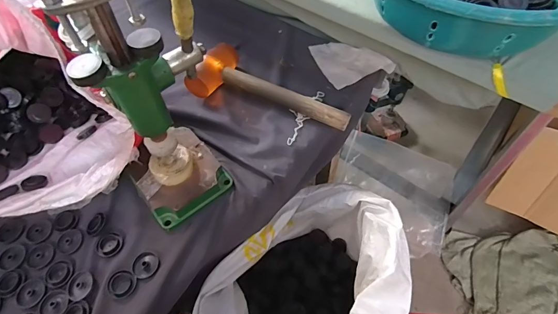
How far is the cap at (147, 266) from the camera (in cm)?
43.1
